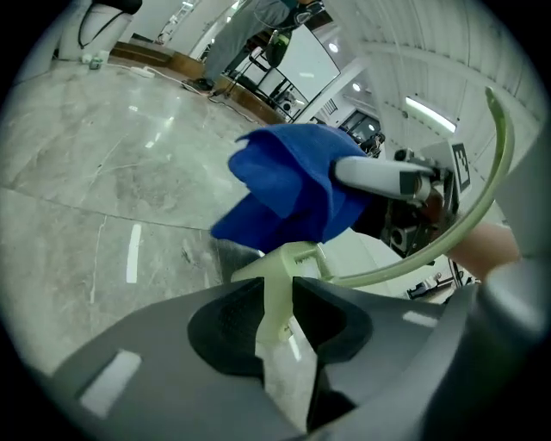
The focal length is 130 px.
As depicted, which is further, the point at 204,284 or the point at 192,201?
the point at 192,201

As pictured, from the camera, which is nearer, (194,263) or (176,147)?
(194,263)

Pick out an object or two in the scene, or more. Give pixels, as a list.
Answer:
- brush [278, 296]
- cloth [288, 186]

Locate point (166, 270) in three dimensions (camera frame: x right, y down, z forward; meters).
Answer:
(-0.139, 0.069, 0.125)

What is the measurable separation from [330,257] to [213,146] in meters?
0.563

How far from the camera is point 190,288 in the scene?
133 millimetres

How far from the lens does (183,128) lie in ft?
1.057

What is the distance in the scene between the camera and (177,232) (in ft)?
0.538

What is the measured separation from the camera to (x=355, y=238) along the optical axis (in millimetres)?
989

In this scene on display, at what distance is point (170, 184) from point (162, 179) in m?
0.020

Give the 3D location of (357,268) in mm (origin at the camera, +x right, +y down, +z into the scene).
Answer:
(417, 272, 586)

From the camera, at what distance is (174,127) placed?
295 millimetres

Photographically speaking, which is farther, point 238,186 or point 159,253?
point 238,186

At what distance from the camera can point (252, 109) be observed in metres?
2.011

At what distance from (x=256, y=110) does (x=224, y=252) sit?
110.07 inches

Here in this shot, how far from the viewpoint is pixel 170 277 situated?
12.4cm

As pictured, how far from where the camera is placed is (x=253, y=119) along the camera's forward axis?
4.856 ft

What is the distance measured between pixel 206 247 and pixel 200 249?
1.0cm
